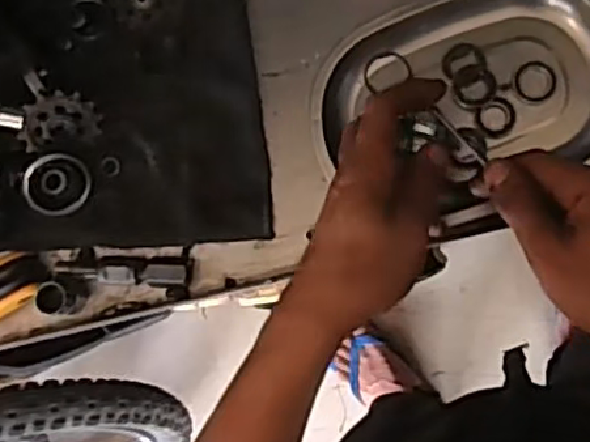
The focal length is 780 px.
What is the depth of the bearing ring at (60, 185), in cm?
56.3
